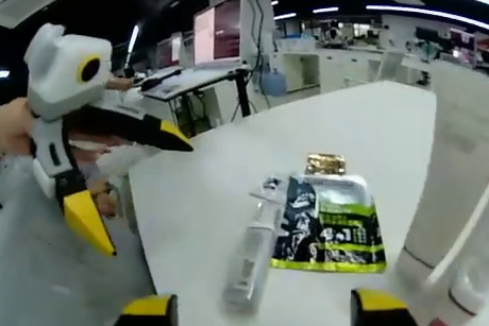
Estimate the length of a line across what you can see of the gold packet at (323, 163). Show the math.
True size ≈ 6.1 cm
Opposite edges: (308, 163), (345, 165)
Size in the image = √((345 - 308)² + (165 - 163)²) = 37 px
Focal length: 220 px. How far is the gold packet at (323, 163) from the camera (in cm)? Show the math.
Distance from the camera = focal length · true size / size in the image = 220 · 6.1 / 37 = 36.3 cm
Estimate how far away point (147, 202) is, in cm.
33.5
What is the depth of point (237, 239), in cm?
25.0
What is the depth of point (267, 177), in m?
0.339
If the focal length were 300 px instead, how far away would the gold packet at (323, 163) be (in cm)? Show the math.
Distance from the camera = focal length · true size / size in the image = 300 · 6.1 / 37 = 49.5 cm
